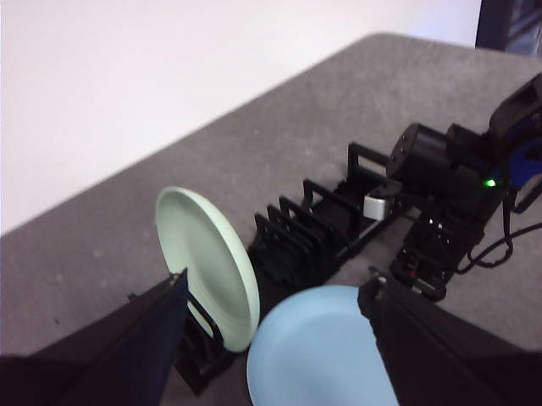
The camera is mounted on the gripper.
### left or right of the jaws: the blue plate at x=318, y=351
Right.

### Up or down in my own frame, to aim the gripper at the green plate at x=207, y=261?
Down.

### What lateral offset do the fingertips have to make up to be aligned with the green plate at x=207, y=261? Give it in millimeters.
Left: 86 millimeters.

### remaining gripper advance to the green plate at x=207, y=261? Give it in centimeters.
30.6 centimeters.

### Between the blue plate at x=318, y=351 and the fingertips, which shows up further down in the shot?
The blue plate at x=318, y=351.

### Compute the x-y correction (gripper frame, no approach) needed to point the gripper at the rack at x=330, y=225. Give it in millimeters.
Right: 69 millimeters and down: 128 millimeters.

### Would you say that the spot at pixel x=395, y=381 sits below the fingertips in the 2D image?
Yes.

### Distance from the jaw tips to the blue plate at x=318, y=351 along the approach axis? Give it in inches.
10.1 inches.

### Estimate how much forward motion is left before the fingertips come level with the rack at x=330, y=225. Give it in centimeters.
34.0 centimeters.

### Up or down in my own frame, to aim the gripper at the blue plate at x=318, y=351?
Down.

